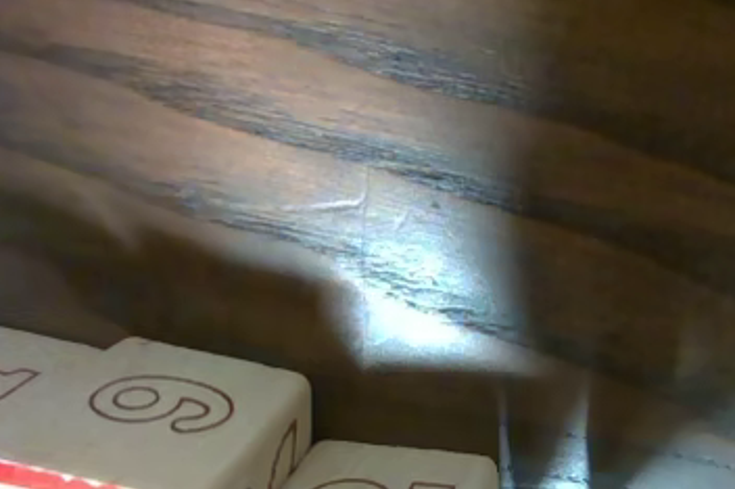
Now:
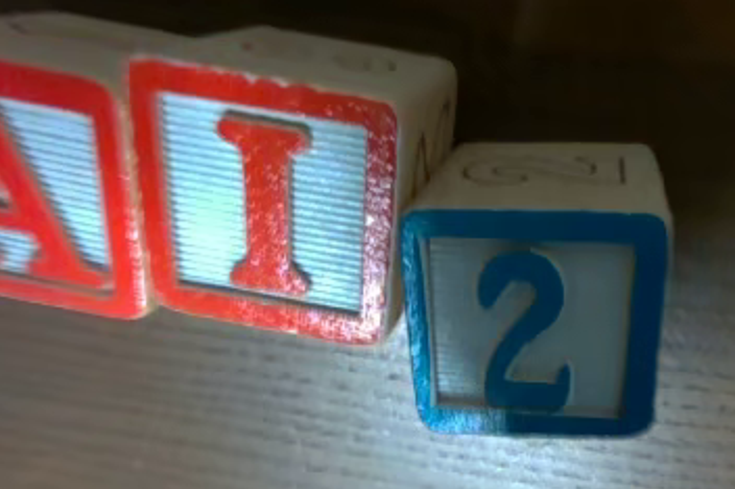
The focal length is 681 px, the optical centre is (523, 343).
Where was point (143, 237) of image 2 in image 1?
out of view
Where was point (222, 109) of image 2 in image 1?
out of view
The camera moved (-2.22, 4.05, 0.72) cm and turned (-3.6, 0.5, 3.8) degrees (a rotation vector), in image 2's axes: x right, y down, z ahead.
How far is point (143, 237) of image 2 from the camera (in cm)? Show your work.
Match in image 1: out of view, so can't triangulate
Depth ≈ 7.7 cm
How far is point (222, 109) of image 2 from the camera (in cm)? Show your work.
Match in image 1: out of view, so can't triangulate
Depth ≈ 6.9 cm
